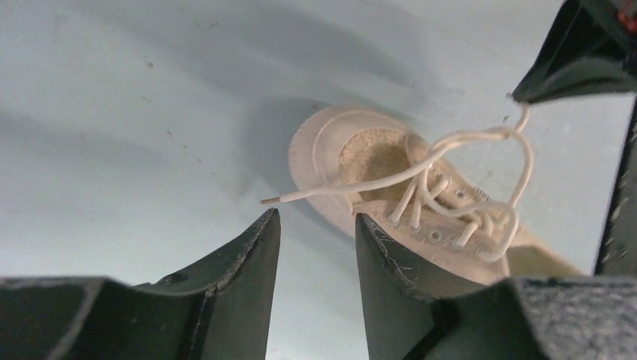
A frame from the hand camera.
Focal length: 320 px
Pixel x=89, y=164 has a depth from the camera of 24.3 cm.
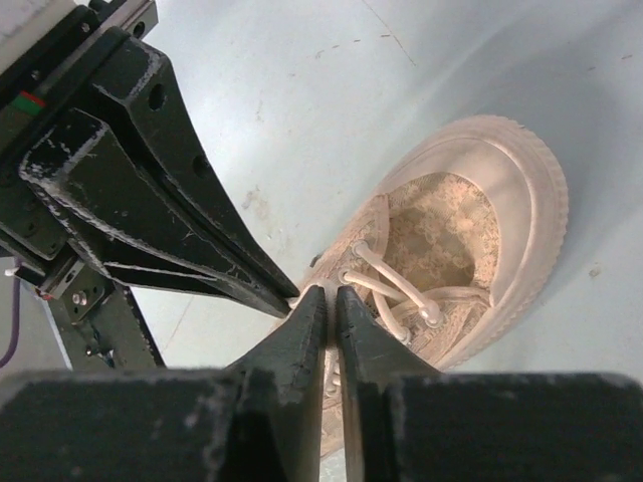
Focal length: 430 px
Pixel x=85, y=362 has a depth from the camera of 43.4 cm.
